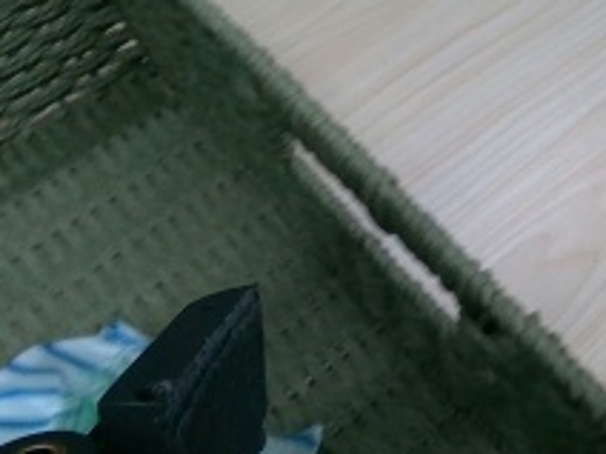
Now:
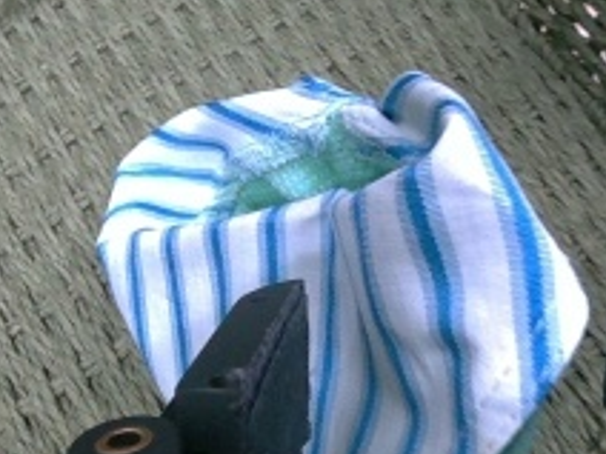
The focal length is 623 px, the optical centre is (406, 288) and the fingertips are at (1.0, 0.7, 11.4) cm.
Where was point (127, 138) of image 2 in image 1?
out of view
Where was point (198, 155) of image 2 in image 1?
[41, 382]
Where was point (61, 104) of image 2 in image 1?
out of view
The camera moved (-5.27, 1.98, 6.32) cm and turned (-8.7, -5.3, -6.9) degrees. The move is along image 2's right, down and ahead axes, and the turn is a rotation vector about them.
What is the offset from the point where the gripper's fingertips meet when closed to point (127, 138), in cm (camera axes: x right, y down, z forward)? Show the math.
In image 1: out of view, so can't triangulate
Depth by eye ≈ 20.2 cm
Right of the camera = (x - centre x) × depth / focal length = (127 - 406) × 20.2 / 623 = -9.0 cm
Down from the camera = (y - centre y) × depth / focal length = (138 - 288) × 20.2 / 623 = -4.9 cm
Offset = (right, down, depth) - fingertips = (-9.0, -4.9, 20.2) - (1.0, 0.7, 11.4) = (-10.0, -5.6, 8.8) cm
Between the fingers? no
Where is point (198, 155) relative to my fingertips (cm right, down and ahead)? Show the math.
In image 1: (41, 382)
Lens distortion: small
With the camera's turn undone = (41, 382) rotated by (8.7, 5.3, 6.9) degrees = (114, 246)
Parallax in y = 246 - 155 = 91 px
Pixels from centre = 246 - 288 = -42 px
Depth = (focal length × move down - pixels from centre × move ahead) / parallax = (623 × 1.98 - (-42) × 6.32) / 91 = (1233.54 - (-265.44)) / 91 = 1498.98 / 91 = 16.5 cm
Right of the camera = (x - centre x) × depth / focal length = (198 - 406) × 16.5 / 623 = -5.5 cm
Down from the camera = (y - centre y) × depth / focal length = (155 - 288) × 16.5 / 623 = -3.5 cm
Offset = (right, down, depth) - fingertips = (-5.5, -3.5, 16.5) - (1.0, 0.7, 11.4) = (-6.5, -4.2, 5.1) cm
Between the fingers? no
